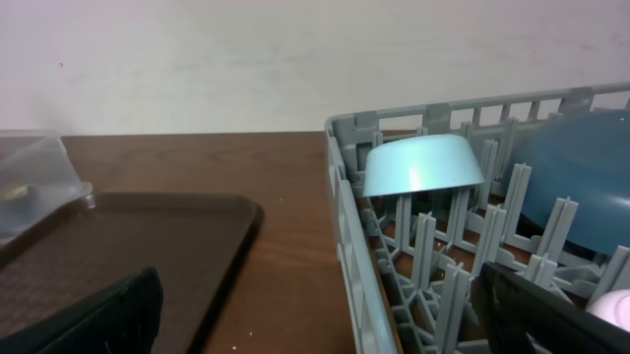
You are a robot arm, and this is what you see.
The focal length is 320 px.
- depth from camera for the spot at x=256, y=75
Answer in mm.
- 605 mm
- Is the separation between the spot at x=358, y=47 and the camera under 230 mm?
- No
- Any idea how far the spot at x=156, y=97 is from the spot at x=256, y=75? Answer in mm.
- 243 mm
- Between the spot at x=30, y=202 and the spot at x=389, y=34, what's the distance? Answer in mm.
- 610 mm
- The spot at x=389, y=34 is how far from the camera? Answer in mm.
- 521 mm
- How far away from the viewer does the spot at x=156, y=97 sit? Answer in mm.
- 682 mm
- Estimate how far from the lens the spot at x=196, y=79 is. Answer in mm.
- 638 mm
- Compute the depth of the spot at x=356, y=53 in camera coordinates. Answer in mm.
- 545 mm
